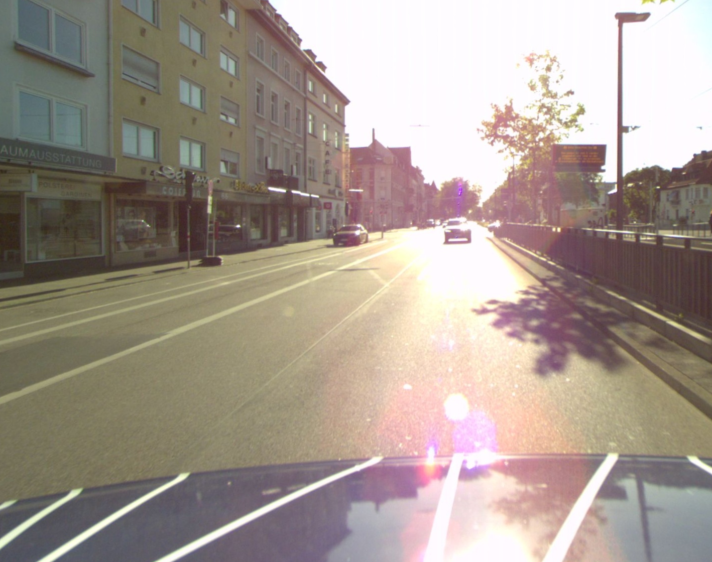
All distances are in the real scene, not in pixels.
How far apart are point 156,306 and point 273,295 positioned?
2.34m

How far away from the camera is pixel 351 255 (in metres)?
24.2

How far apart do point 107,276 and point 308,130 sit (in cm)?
2418

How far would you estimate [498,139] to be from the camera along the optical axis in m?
16.1

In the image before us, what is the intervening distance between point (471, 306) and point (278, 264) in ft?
43.0

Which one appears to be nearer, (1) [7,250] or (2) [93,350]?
(2) [93,350]

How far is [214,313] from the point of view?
994cm

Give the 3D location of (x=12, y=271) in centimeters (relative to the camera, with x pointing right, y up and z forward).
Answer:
(-949, 44, 1585)

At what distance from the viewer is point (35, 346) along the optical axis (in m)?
8.16

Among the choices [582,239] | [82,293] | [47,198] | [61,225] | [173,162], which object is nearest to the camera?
[582,239]

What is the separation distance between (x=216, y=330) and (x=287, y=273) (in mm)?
8468

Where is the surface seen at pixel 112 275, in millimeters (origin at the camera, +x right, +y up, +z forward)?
(-7493, 307, 17017)

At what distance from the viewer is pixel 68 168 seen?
49.6ft

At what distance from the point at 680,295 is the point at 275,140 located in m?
30.5

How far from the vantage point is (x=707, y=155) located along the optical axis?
64703 mm

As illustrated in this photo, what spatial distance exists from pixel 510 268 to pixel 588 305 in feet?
24.0

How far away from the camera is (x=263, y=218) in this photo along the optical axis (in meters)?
31.8

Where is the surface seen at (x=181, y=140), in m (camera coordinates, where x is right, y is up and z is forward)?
(-7.60, 6.54, 22.60)

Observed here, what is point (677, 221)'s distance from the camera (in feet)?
214

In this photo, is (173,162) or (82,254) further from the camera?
(173,162)

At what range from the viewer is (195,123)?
23.2 m

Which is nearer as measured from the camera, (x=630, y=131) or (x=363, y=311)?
(x=363, y=311)

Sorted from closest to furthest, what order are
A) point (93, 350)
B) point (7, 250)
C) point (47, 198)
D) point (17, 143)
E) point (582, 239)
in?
point (93, 350), point (582, 239), point (17, 143), point (47, 198), point (7, 250)
